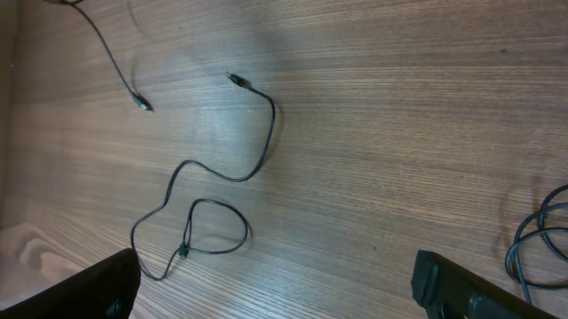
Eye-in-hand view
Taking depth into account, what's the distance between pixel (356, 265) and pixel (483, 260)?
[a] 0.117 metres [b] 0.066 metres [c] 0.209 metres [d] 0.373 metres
a
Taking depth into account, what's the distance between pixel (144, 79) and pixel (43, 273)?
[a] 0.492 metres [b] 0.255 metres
a
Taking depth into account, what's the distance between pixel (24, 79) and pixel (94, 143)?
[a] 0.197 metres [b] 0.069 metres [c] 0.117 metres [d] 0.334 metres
d
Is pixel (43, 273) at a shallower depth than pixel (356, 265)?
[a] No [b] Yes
a
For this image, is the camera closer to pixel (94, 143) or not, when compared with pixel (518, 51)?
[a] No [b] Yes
a
